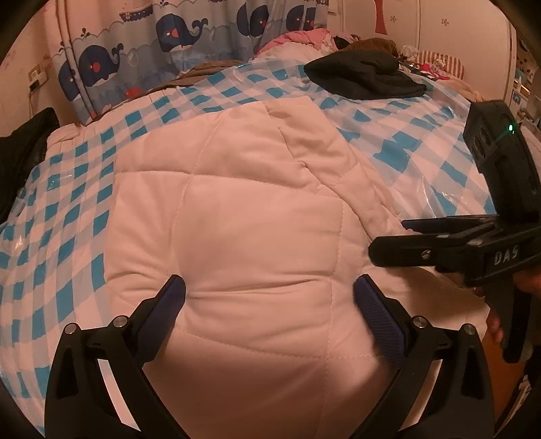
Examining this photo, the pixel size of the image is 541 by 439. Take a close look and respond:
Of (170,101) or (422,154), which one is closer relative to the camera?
(422,154)

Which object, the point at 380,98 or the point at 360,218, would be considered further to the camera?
the point at 380,98

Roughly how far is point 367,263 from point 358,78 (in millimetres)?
651

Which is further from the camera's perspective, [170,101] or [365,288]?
[170,101]

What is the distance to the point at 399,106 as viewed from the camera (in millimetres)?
448

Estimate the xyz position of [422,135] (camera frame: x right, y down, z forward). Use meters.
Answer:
(0.332, -0.186, 0.333)

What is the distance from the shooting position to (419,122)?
373 mm

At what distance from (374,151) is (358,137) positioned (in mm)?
53

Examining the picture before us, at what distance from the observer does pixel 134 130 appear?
521 mm

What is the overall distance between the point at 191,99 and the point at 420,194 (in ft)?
2.256

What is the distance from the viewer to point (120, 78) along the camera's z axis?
2.085ft

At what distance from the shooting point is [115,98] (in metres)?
0.687

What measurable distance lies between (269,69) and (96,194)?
71.1 cm

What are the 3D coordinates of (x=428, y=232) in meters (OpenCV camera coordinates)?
(0.163, 0.011, 0.168)

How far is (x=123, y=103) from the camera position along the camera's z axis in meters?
0.719

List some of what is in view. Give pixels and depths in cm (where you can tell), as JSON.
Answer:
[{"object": "white quilted jacket", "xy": [257, 216]}, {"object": "black garment", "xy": [365, 77], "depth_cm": 48.7}, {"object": "blue-checked plastic bed cover", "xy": [67, 216]}, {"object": "whale curtain", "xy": [169, 40]}]

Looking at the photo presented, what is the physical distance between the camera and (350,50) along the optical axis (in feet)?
1.756

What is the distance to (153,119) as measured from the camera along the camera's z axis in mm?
543
